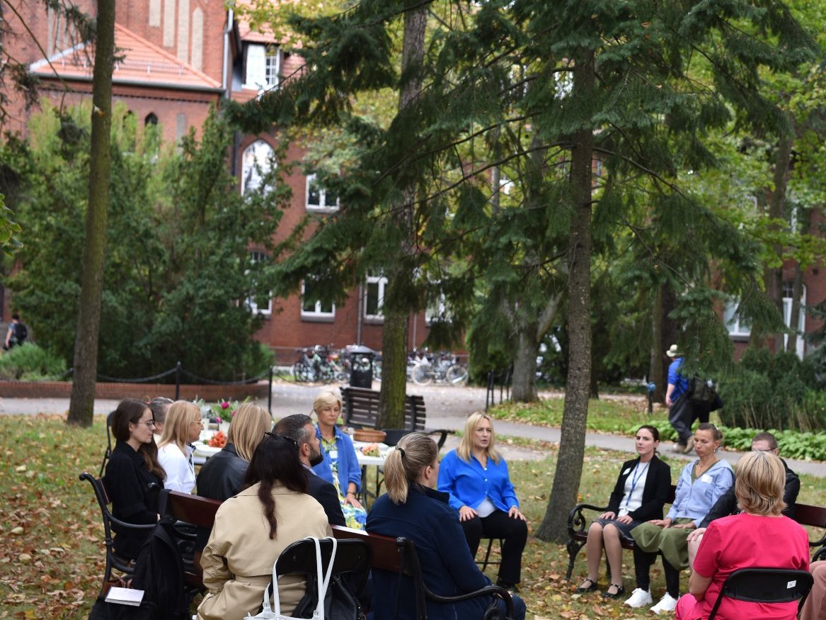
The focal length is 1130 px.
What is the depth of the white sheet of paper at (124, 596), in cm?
629.3
